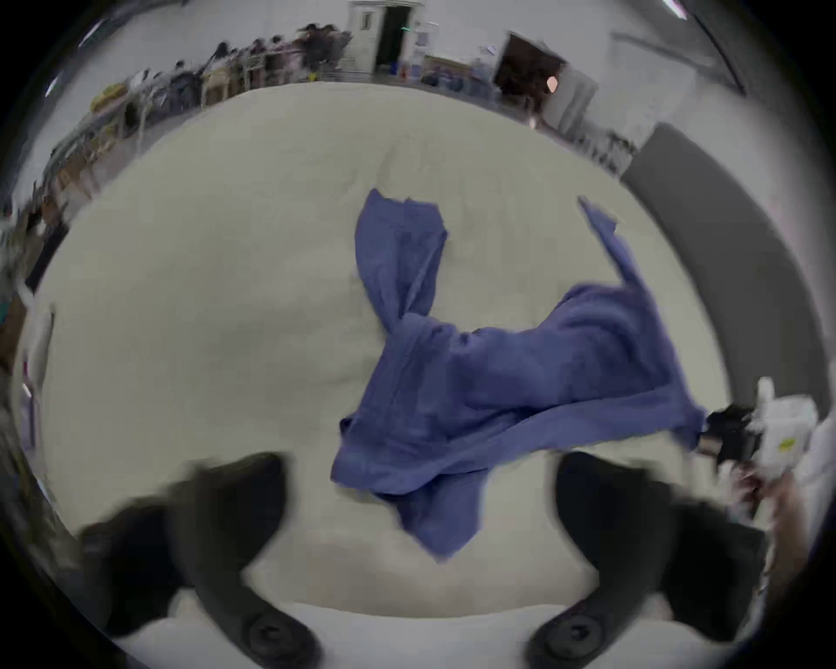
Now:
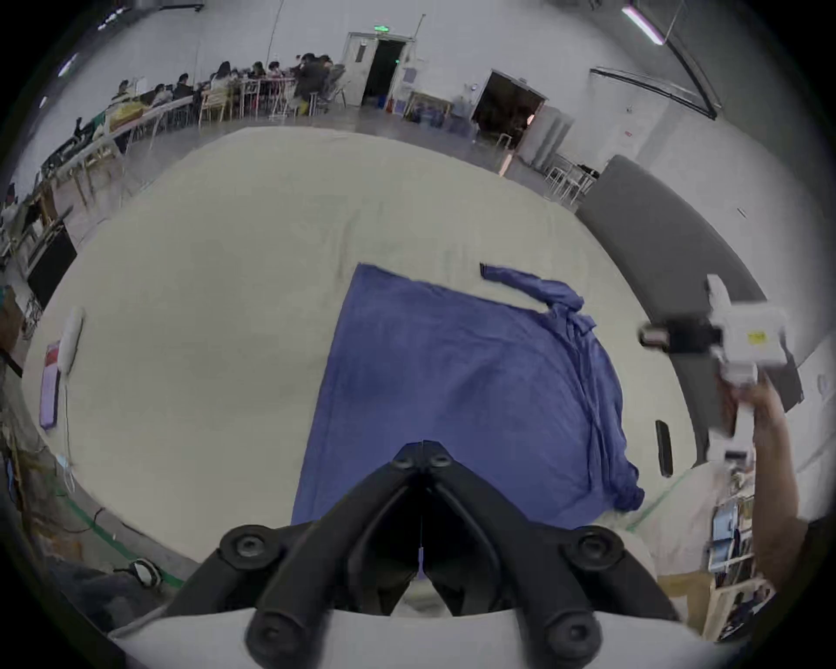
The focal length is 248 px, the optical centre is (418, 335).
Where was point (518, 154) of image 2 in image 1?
[543, 118]
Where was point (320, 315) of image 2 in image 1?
[358, 279]
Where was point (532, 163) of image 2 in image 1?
[558, 127]
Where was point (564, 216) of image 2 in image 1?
[611, 180]
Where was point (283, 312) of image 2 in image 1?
[294, 277]
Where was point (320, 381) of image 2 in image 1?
[369, 403]
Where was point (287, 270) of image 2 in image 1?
[301, 213]
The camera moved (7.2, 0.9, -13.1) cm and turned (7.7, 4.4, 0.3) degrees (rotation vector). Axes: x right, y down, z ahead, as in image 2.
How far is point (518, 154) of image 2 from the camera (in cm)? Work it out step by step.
In image 1: (543, 118)
Lens distortion: too large to triangulate
Depth by eye: about 512.9 cm
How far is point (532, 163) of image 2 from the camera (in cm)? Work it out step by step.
In image 1: (558, 127)
Lens distortion: too large to triangulate
Depth by eye: about 486.2 cm
